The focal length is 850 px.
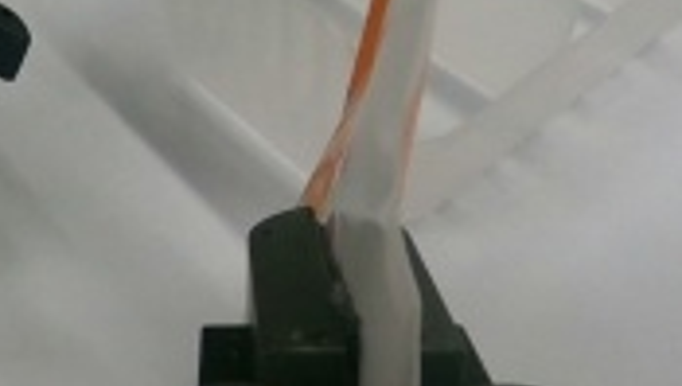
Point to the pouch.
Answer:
(387,130)

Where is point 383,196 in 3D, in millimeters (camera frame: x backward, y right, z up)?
(-87, 4, 0)

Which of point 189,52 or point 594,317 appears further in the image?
point 189,52

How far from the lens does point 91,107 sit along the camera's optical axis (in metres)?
0.332

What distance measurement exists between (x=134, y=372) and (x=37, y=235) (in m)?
0.067

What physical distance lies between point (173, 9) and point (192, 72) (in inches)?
1.13

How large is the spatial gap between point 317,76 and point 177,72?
0.342 feet

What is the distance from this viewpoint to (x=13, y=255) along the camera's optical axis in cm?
28.6

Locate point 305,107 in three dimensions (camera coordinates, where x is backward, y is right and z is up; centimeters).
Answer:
(-27.8, -1.2, 2.8)

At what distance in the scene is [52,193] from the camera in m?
0.304

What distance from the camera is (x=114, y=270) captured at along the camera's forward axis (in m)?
0.283

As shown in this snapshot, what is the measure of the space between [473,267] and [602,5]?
0.490 feet

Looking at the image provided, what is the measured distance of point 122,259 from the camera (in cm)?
28.7

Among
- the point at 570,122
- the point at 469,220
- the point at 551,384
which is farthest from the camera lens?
the point at 570,122

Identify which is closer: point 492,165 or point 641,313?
point 641,313

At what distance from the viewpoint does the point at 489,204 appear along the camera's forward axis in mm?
306

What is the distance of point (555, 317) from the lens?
0.916ft

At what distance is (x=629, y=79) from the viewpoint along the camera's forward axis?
0.348 m
